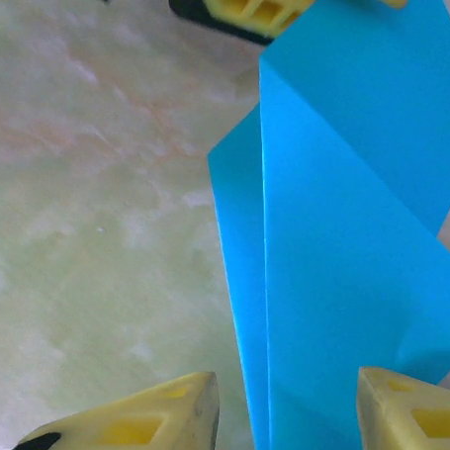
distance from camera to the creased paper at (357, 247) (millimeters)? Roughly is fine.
103 millimeters
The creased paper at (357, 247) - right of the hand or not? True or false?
true
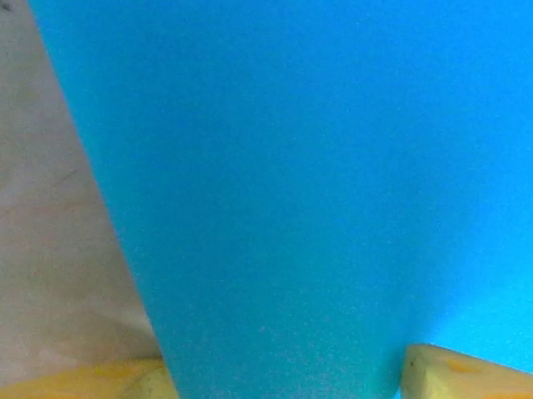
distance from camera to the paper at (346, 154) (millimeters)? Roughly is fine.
65 millimeters
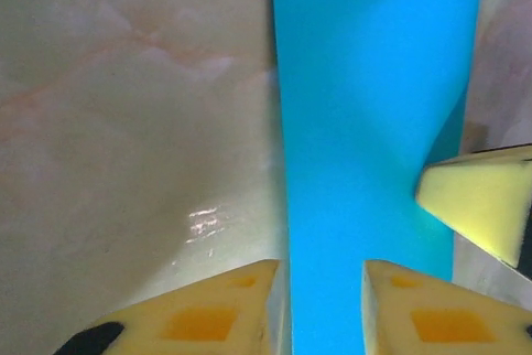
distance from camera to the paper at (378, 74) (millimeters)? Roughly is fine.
137 millimeters
